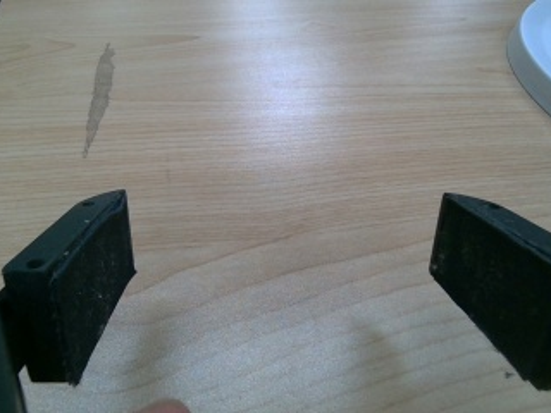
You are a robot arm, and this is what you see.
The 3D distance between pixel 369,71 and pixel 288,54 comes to 4.6 cm.
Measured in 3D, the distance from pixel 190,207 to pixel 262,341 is 5.8 cm.
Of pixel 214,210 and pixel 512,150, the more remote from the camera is pixel 512,150.
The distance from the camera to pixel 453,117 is 18.9 cm.
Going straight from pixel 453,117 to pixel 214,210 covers 12.8 cm.
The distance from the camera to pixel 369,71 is 20.8 cm.
